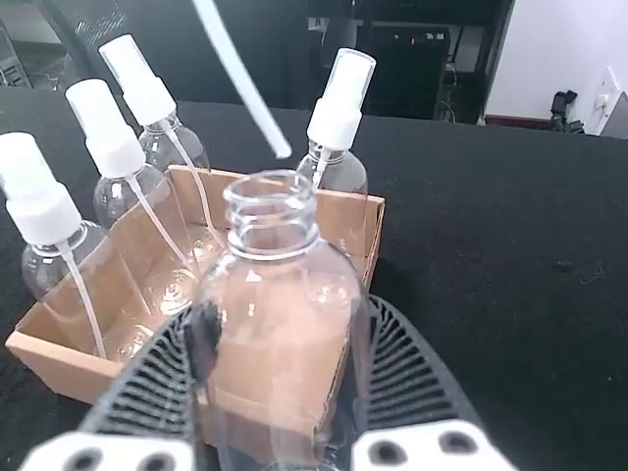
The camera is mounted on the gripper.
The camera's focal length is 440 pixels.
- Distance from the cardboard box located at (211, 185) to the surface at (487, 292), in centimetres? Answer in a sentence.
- Going straight from the surface at (487, 292) to the cardboard box located at (211, 185) covers 18.9 cm.
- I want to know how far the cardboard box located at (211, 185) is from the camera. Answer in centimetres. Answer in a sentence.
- From where the picture was taken, the cardboard box located at (211, 185) is about 29.7 cm away.
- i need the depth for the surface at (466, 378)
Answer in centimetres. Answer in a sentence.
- The distance from the camera to the surface at (466, 378) comes out to 23.9 cm.
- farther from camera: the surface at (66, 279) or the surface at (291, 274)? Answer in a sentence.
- Comparing how far the surface at (66, 279) and the surface at (291, 274) are from the camera, the farther is the surface at (66, 279).
